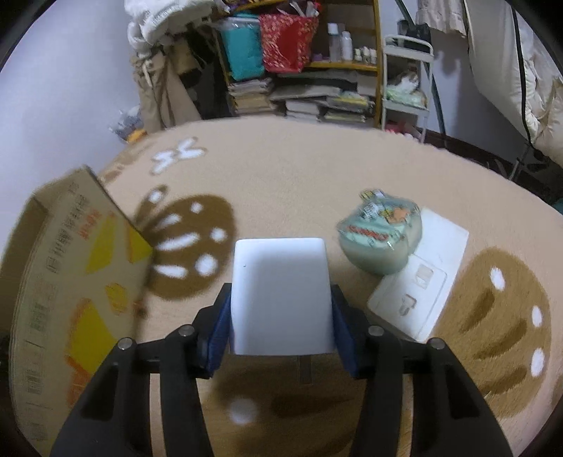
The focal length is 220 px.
(1) Find the depth of the spot at x=459, y=305.
Solution: ~11.3 cm
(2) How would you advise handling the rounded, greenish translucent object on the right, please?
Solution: Grip it gently around its sides.
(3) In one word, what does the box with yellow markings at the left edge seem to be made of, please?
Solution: Cardboard
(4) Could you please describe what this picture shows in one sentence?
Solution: A black gripper reaches over a tan surface with a brown and white pattern, where a few small objects and a box sit in front of cluttered shelves.
